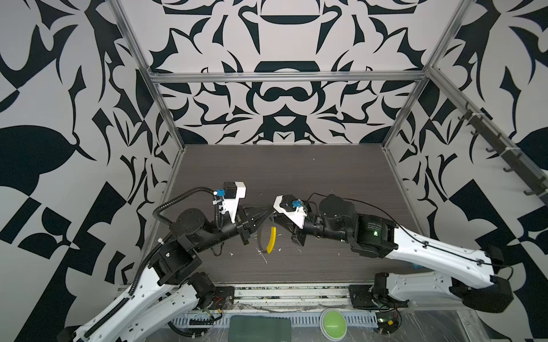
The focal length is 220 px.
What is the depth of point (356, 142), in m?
1.277
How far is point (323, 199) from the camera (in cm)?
46.4
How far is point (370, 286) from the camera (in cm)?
77.4
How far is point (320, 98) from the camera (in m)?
1.061
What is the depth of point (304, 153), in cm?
123.1
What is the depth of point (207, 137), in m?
1.237
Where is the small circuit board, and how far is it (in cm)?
(388, 322), 71.3 cm
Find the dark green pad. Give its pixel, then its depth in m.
(257, 328), 0.697 m
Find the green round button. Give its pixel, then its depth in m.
(332, 323), 0.696 m
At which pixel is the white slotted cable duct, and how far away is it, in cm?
(182, 319), 71.6 cm
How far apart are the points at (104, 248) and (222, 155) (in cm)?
67.1
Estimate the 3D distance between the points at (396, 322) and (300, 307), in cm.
31.7
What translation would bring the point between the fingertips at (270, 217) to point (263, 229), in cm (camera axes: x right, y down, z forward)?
-2.0, 3.6, 1.2
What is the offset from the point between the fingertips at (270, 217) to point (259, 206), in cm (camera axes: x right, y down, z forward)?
-2.6, -4.0, -5.3
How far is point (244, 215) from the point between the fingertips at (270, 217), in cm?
10.5
